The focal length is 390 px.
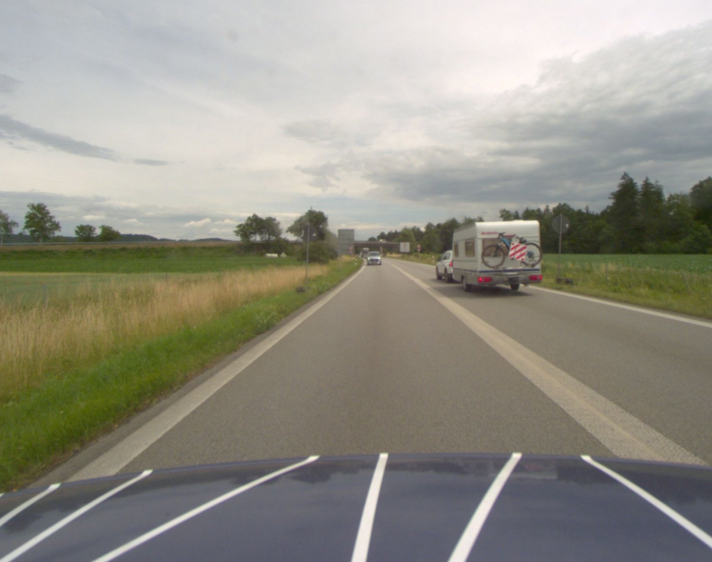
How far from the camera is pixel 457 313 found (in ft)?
34.1

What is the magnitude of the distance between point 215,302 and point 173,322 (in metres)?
4.55

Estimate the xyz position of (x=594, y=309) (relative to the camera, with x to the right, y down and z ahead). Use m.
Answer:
(6.31, 0.76, 9.97)

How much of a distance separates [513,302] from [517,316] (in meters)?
2.74

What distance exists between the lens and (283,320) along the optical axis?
10.3 m

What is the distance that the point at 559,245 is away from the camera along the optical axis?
33.8 feet

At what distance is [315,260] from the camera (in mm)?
61358

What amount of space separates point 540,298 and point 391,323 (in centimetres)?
598

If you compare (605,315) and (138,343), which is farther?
(605,315)

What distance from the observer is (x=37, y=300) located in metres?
16.7

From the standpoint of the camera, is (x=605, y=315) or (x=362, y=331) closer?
(x=362, y=331)

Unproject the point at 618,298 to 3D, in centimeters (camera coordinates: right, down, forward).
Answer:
(910, 60, 1298)

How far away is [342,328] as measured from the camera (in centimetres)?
907

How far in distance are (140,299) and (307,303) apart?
22.9 ft

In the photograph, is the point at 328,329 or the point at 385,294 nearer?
the point at 328,329

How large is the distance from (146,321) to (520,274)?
9249 millimetres

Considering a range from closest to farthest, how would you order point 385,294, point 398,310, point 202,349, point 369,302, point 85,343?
point 202,349 < point 85,343 < point 398,310 < point 369,302 < point 385,294

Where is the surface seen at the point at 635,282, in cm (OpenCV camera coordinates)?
(1344, 7, 1791)

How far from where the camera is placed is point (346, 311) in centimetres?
1162

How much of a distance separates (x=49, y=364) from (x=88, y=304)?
901 centimetres

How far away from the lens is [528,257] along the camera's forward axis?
388 inches

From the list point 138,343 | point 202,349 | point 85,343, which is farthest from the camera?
point 138,343

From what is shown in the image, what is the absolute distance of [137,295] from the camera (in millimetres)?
16215
